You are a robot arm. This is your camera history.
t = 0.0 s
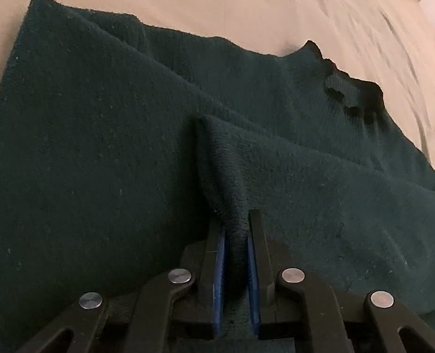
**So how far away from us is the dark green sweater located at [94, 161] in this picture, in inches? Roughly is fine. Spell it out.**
Four inches

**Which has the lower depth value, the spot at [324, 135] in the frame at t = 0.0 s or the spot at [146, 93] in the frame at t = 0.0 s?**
The spot at [146, 93] in the frame at t = 0.0 s

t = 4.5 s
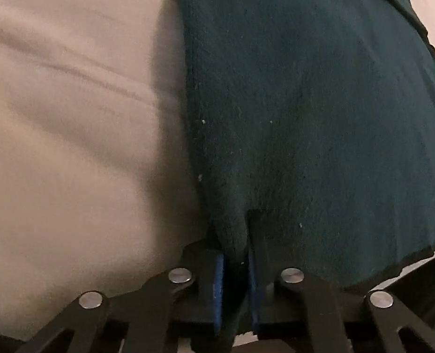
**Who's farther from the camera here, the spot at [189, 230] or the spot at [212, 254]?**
The spot at [189, 230]

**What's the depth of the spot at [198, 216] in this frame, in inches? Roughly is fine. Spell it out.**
Five inches

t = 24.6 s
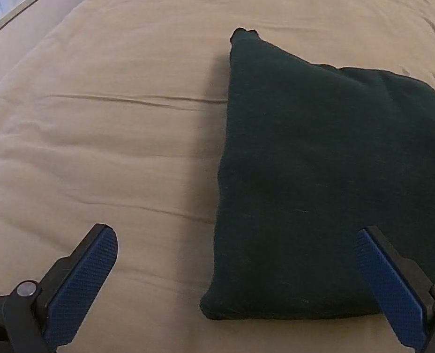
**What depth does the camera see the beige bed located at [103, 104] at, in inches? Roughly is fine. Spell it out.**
Fifteen inches

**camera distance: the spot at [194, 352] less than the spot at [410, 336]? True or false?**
False

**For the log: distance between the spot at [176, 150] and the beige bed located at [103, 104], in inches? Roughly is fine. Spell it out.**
Six inches

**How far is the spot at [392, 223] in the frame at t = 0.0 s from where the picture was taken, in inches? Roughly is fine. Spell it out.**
Eight inches

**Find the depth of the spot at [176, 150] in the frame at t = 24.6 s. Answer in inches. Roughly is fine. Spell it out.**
Thirteen inches

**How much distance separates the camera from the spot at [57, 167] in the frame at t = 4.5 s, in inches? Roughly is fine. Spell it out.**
Four inches

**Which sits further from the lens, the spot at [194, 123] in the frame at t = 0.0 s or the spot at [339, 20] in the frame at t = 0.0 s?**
The spot at [339, 20] in the frame at t = 0.0 s

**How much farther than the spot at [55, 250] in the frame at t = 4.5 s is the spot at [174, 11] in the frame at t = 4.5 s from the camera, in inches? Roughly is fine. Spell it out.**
Two inches

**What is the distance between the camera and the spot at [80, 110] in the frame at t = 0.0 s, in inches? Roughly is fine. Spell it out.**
Four inches

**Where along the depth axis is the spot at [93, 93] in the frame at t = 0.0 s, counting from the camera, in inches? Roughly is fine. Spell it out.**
Four inches

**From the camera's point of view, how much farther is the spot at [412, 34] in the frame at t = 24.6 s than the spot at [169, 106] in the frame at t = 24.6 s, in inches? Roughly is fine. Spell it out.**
Three inches

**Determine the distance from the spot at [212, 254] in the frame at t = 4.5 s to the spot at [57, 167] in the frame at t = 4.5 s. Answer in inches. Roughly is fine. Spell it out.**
Three inches

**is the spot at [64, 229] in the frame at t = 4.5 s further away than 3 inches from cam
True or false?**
True

